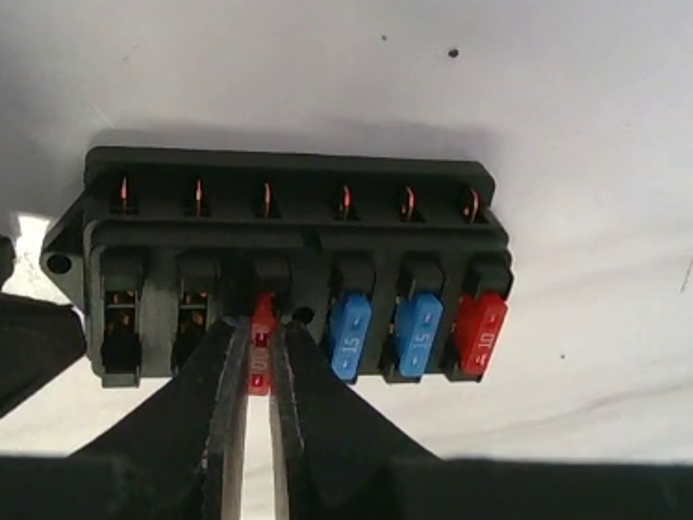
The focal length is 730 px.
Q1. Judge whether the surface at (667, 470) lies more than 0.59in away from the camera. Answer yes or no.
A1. yes

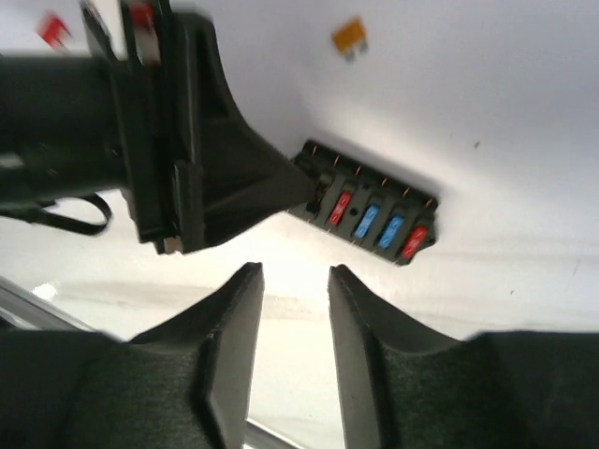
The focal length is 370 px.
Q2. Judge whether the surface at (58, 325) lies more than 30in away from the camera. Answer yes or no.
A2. no

